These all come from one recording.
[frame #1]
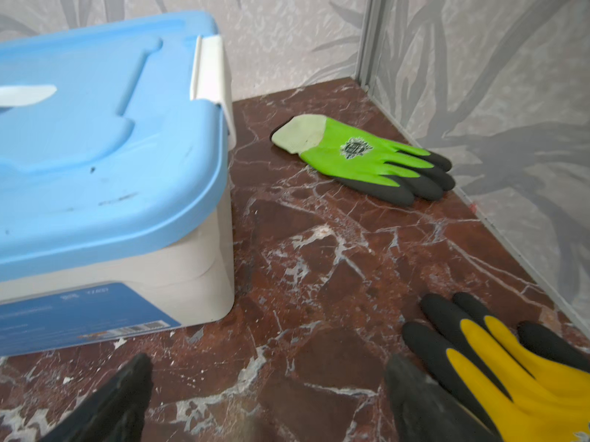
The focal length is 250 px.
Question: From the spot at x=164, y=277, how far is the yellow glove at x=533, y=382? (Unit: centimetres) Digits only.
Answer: 25.5

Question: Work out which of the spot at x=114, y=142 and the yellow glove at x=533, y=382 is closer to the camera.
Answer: spot at x=114, y=142

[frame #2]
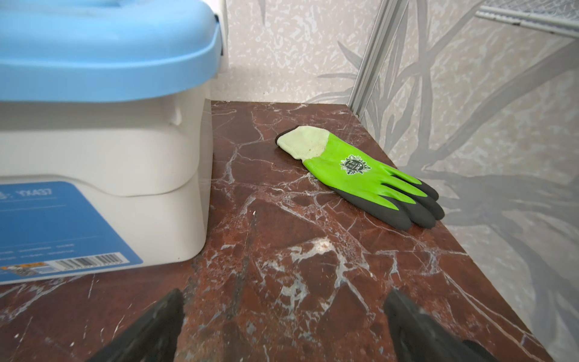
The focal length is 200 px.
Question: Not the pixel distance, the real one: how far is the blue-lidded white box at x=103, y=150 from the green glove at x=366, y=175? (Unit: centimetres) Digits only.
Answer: 28.1

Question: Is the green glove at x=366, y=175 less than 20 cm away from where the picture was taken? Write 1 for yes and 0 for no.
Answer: 0

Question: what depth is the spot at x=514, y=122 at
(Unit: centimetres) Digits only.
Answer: 24.4

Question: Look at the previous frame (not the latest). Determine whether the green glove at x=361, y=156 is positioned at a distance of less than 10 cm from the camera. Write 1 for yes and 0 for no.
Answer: 0

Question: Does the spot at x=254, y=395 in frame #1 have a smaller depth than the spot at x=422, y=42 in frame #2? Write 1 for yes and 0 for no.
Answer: 1

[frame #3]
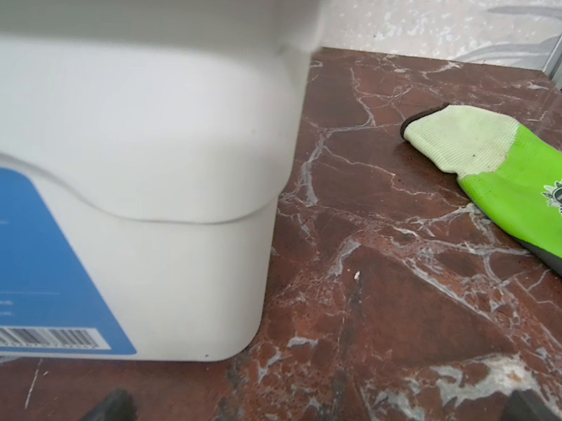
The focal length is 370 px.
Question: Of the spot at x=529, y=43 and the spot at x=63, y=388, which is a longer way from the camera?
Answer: spot at x=529, y=43

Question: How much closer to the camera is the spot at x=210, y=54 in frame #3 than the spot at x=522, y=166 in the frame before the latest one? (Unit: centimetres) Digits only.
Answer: 17.3

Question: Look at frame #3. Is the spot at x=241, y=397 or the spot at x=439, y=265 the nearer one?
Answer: spot at x=241, y=397

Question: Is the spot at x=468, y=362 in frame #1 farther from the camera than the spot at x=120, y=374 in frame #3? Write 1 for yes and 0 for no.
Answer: 1

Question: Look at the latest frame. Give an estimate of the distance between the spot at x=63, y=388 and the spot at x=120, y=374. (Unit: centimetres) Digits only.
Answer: 2.2

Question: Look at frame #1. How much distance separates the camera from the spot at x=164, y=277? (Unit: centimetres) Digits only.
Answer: 14.3

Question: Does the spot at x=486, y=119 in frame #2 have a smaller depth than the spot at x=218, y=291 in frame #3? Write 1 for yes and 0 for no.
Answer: 0

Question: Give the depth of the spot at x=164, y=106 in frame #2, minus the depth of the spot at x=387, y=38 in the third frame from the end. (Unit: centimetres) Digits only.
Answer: -39.6

